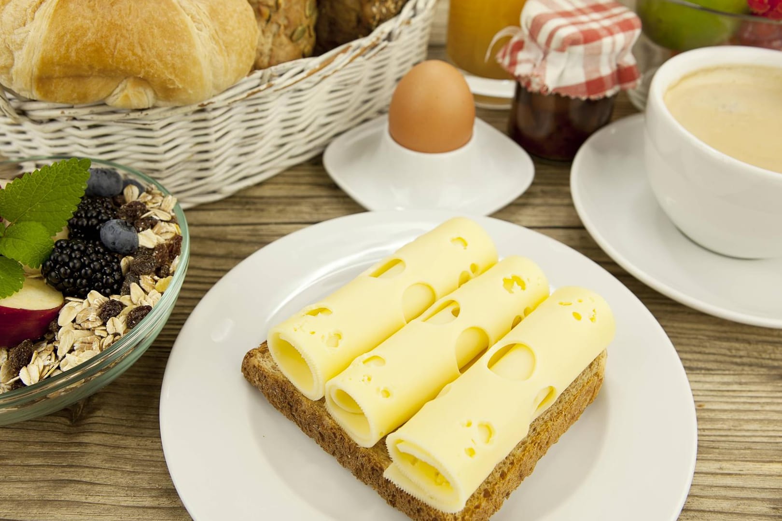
real length of the blackberry near (82, 268)	3.1 cm
real length of the white saucer near (434, 176)	10.8 cm
the blackberry near (82, 268) - width	2.2 cm
the brown egg near (432, 109) vs the blackberry near (82, 268) closest	the blackberry
the brown egg near (432, 109) span across	4.3 cm
gripper opening for the rolled cheese slice near (498, 400)	3.1 cm
the blackberry near (82, 268)–the rolled cheese slice near (498, 400) distance	16.8 cm
